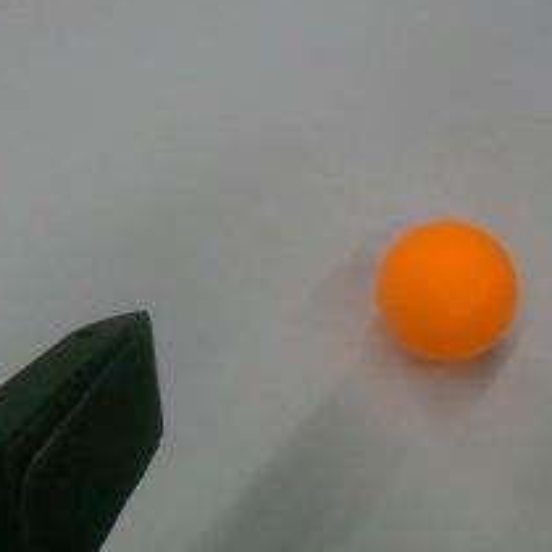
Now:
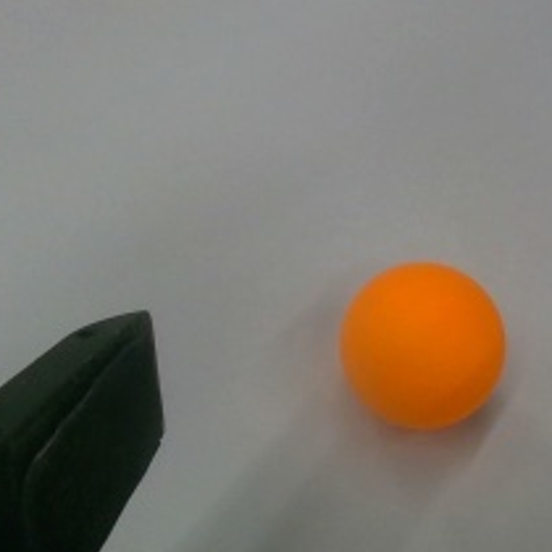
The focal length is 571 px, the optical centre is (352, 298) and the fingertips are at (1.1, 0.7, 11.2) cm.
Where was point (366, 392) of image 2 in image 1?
[398, 330]
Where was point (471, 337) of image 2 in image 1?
[489, 286]
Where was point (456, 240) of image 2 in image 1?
[472, 210]
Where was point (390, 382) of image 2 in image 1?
[420, 320]
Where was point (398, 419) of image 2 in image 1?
[424, 353]
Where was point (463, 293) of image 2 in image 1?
[484, 247]
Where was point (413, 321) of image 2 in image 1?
[441, 269]
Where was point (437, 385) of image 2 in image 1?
[460, 322]
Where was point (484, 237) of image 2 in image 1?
[498, 208]
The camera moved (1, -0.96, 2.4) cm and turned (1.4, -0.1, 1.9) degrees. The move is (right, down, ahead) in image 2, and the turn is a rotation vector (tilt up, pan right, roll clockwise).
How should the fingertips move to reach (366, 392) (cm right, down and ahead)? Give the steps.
Match in image 1: (398, 330)
Lens distortion: small
With the camera's turn undone = (398, 330) rotated by (-1.4, 0.1, -1.9) degrees = (400, 342)
Parallax in y = 342 - 392 = -50 px
Pixels from centre = 342 - 298 = 44 px
Depth = (focal length · move down - pixels from centre · move ahead) / parallax = (571 · (-0.96) - 44 · 2.4) / (-50) = (-548.16 - 105.6) / (-50) = -653.76 / (-50) = 13.1 cm
Right of the camera = (x - centre x) · depth / focal length = (366 - 352) · 13.1 / 571 = 0.3 cm
Down from the camera = (y - centre y) · depth / focal length = (392 - 298) · 13.1 / 571 = 2.2 cm
Offset = (right, down, depth) - fingertips = (0.3, 2.2, 13.1) - (1.1, 0.7, 11.2) = (-0.8, 1.5, 1.9) cm
Between the fingers? no
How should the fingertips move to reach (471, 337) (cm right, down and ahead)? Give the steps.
Match in image 1: (489, 286)
Lens distortion: small
With the camera's turn undone = (489, 286) rotated by (-1.4, 0.1, -1.9) degrees = (490, 295)
Parallax in y = 295 - 337 = -42 px
Pixels from centre = 295 - 298 = -3 px
Depth = (focal length · move down - pixels from centre · move ahead) / parallax = (571 · (-0.96) - (-3) · 2.4) / (-42) = (-548.16 - (-7.2)) / (-42) = -540.96 / (-42) = 12.9 cm
Right of the camera = (x - centre x) · depth / focal length = (471 - 352) · 12.9 / 571 = 2.7 cm
Down from the camera = (y - centre y) · depth / focal length = (337 - 298) · 12.9 / 571 = 0.9 cm
Offset = (right, down, depth) - fingertips = (2.7, 0.9, 12.9) - (1.1, 0.7, 11.2) = (1.6, 0.2, 1.7) cm
Between the fingers? no
